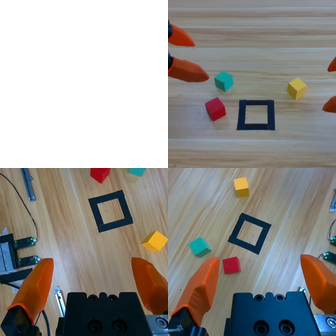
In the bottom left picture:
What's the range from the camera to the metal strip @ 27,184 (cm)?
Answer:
37.2 centimeters
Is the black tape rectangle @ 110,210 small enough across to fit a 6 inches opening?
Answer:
yes
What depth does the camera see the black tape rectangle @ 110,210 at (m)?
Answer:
0.388 meters
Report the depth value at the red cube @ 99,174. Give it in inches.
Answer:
14.1 inches
